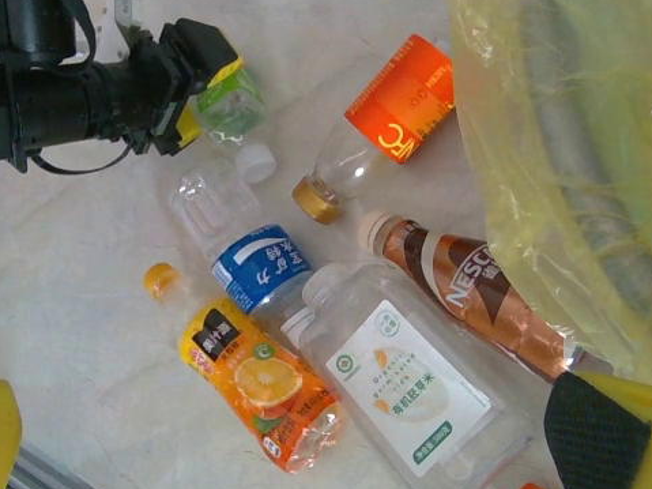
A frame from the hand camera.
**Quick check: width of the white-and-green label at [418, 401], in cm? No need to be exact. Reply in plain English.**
From the image, the width of the white-and-green label at [418, 401] is estimated at 6 cm.

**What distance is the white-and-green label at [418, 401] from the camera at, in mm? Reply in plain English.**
From the lens, the white-and-green label at [418, 401] is about 315 mm away.

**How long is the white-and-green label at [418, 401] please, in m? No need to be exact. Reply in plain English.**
The span of the white-and-green label at [418, 401] along its longest direction is 0.09 m.

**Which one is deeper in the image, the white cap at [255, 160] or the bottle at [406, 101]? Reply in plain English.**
Comparing how far the bottle at [406, 101] and the white cap at [255, 160] are from the camera, the farther is the white cap.

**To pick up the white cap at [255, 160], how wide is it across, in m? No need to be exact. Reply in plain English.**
The true width of the white cap at [255, 160] is 0.03 m.

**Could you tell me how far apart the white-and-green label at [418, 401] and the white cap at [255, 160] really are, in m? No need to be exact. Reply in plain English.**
The direct distance between the white-and-green label at [418, 401] and the white cap at [255, 160] works out to 0.24 m.

